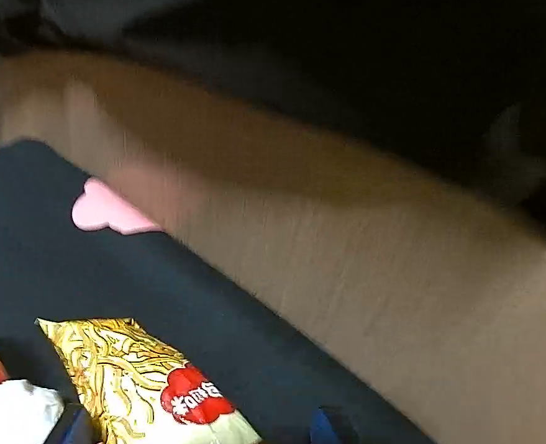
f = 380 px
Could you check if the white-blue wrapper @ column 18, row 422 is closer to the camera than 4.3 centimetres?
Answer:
No
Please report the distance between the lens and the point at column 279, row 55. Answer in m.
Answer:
0.108 metres
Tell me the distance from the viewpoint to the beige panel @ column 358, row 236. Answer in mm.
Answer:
145 millimetres
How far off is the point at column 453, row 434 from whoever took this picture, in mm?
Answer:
135 millimetres
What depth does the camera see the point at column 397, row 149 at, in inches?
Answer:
4.5 inches
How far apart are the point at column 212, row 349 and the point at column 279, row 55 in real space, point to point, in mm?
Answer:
120 millimetres
